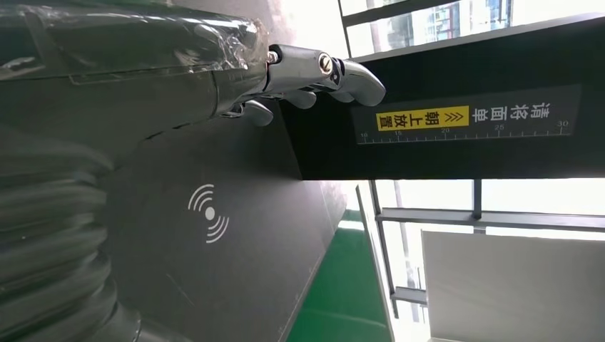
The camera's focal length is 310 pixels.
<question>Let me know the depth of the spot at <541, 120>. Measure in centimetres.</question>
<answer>The spot at <541, 120> sits about 27.4 centimetres away.</answer>
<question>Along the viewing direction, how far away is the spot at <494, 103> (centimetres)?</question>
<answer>I'd say 28.2 centimetres.</answer>
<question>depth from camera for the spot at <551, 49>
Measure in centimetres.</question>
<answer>Looks like 24.6 centimetres.</answer>
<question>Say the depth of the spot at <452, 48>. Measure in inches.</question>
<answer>Close to 10.8 inches.</answer>
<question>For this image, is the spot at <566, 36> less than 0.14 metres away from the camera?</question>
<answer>Nope</answer>
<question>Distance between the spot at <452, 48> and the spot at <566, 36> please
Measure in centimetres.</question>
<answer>About 8.1 centimetres, straight-line.</answer>
